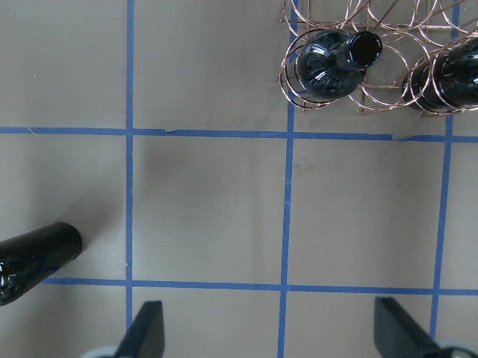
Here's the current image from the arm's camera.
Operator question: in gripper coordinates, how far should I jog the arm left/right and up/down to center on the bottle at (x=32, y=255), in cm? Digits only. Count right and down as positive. (-26.6, 6.4)
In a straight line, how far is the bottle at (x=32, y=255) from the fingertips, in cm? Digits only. 37.4
